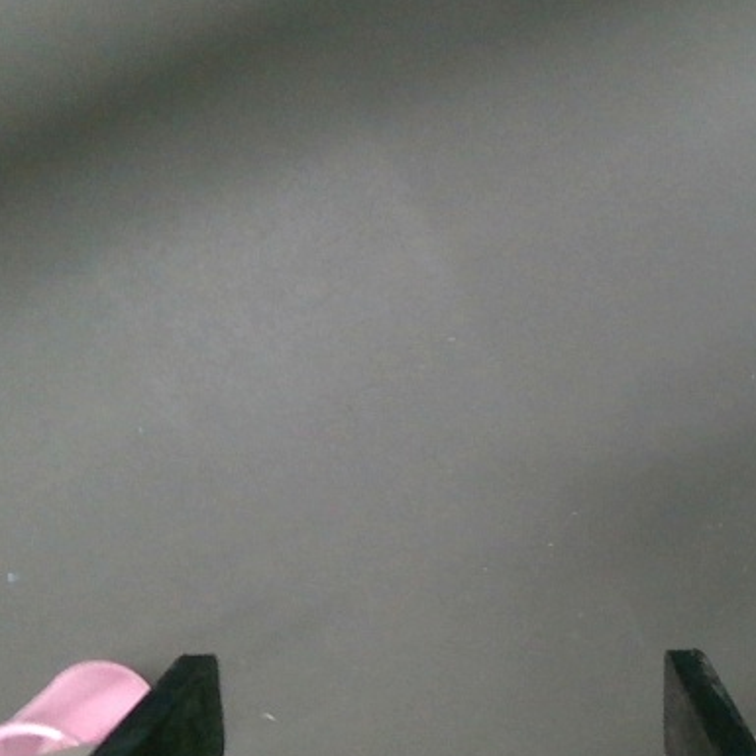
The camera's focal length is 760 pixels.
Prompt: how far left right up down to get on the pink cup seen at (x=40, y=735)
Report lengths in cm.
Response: Left: 27.7 cm; down: 16.9 cm

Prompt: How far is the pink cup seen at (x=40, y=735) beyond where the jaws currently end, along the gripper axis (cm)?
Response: 29.9 cm

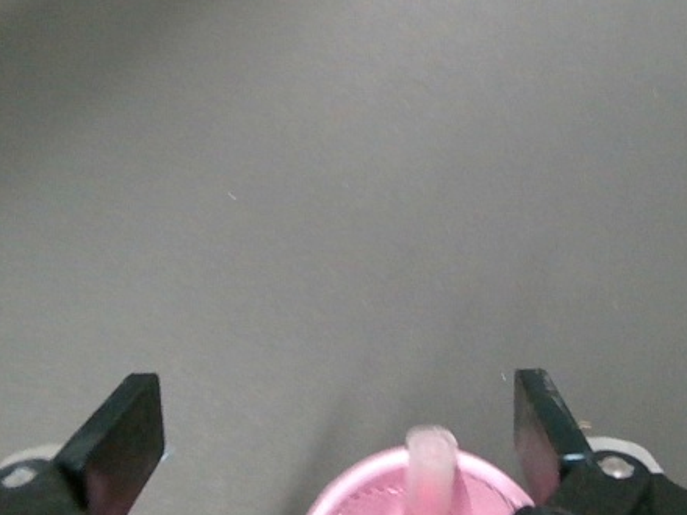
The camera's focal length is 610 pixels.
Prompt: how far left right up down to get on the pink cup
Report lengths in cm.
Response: Right: 0.2 cm; down: 8.8 cm

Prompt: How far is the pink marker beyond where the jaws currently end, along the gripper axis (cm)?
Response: 7.3 cm

